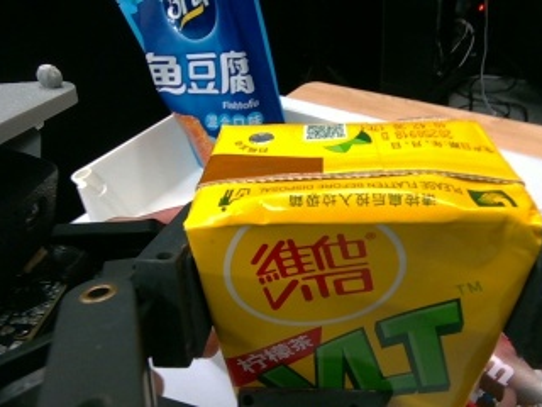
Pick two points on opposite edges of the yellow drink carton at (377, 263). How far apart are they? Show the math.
True size ≈ 6.5 cm
Opposite edges: (197, 263), (534, 263)
Size in pixels = 534 - 197 = 337 px
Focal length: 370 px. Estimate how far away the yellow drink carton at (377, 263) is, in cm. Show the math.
Depth = focal length × true size / size in pixels = 370 × 6.5 / 337 = 7.1 cm
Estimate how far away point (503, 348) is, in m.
0.174
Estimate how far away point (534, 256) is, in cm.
6.9
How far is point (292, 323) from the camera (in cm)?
7.8
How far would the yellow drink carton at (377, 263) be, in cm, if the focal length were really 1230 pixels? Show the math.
Depth = focal length × true size / size in pixels = 1230 × 6.5 / 337 = 23.7 cm
